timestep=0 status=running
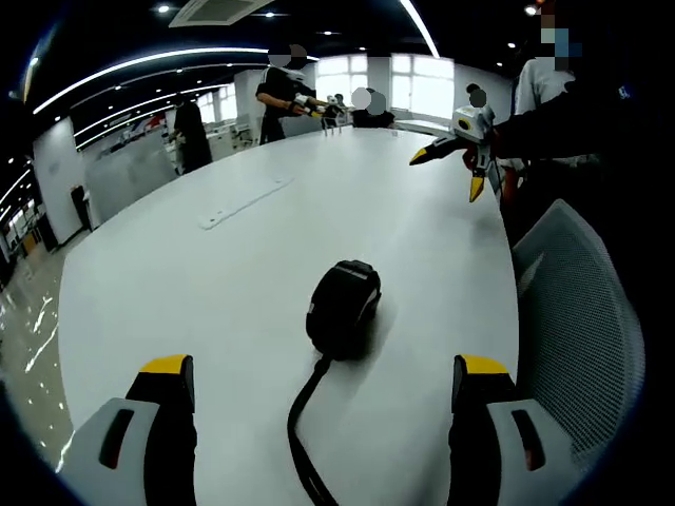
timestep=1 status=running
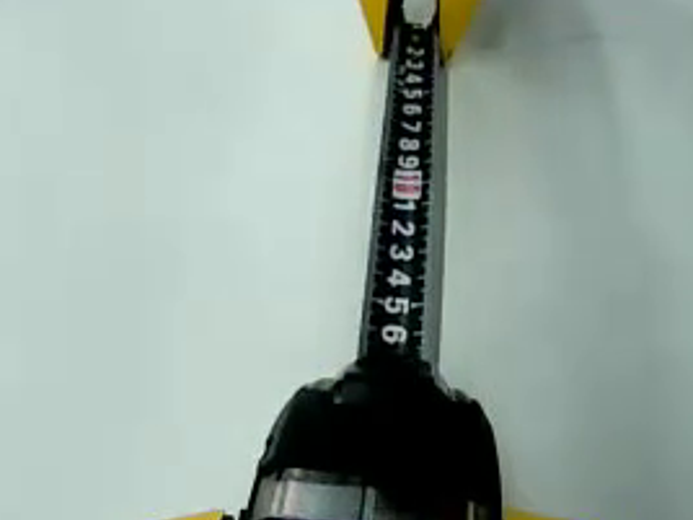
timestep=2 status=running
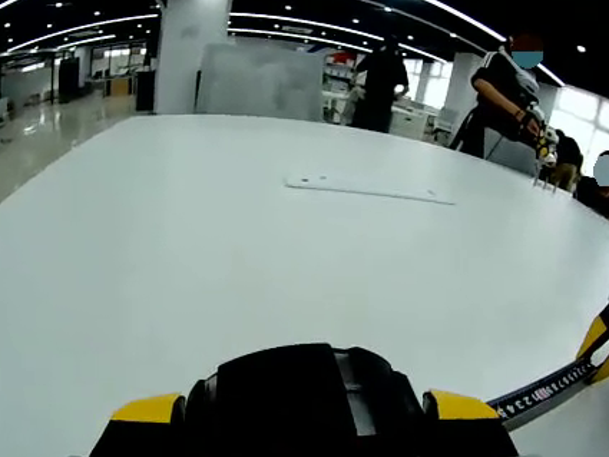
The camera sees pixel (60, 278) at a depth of 20 cm.
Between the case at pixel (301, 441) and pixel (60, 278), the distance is 25 cm.
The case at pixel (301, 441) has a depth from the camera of 6 cm.
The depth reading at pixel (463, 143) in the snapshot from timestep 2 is 134 cm.
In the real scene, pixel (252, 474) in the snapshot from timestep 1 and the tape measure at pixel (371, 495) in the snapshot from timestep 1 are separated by 10 cm, point to point.
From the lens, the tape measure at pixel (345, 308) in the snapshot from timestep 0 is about 17 cm away.
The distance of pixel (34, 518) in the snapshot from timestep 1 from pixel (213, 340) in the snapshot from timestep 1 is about 9 cm.
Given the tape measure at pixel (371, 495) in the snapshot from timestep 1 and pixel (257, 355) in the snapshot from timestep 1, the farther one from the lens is pixel (257, 355) in the snapshot from timestep 1.
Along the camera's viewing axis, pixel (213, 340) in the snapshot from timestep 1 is 19 cm out.
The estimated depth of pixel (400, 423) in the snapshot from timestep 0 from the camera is 16 cm.
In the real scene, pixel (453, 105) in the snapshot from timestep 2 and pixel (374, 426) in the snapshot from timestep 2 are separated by 651 cm, point to point.
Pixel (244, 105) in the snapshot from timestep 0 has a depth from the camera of 473 cm.
